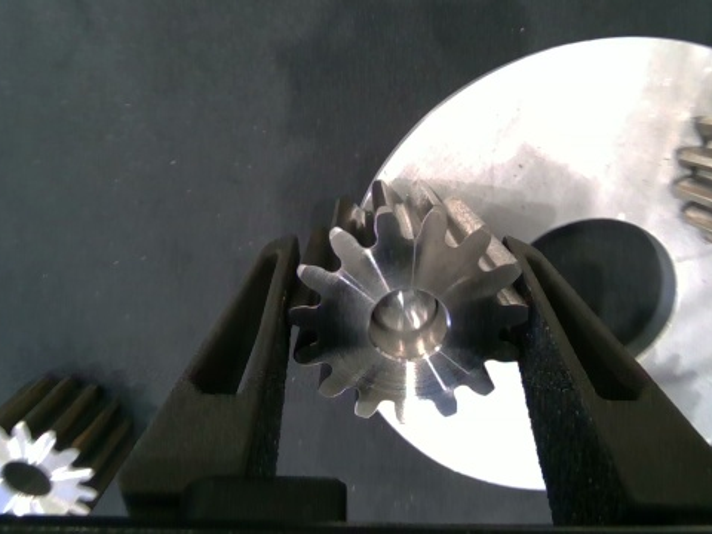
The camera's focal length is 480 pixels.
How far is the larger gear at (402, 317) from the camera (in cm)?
10.5
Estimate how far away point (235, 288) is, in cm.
14.3
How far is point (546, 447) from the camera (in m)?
0.091
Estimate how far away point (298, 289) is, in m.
0.107
